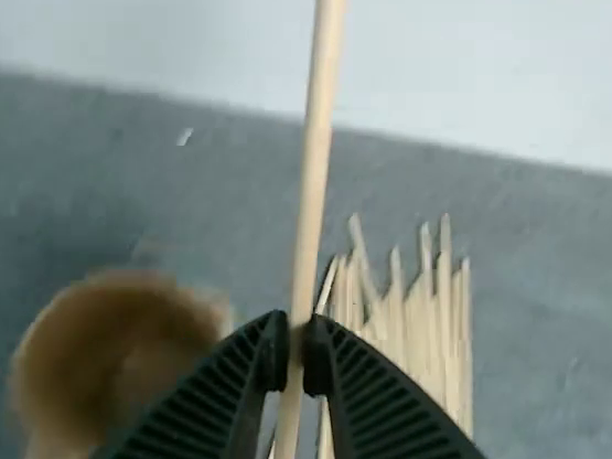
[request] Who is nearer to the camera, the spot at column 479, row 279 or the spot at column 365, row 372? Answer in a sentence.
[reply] Looking at the spot at column 479, row 279 and the spot at column 365, row 372, the camera sits closer to the spot at column 365, row 372.
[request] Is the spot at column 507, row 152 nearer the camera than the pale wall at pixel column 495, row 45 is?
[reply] No
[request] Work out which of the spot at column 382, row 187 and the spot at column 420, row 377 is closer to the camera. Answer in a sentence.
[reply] Depth-wise, of the spot at column 382, row 187 and the spot at column 420, row 377, the nearer is the spot at column 420, row 377.
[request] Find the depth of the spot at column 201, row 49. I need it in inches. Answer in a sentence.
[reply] The photo places the spot at column 201, row 49 at a depth of 17.0 inches.
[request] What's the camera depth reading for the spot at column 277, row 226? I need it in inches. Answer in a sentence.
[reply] From the lens, the spot at column 277, row 226 is about 16.9 inches away.
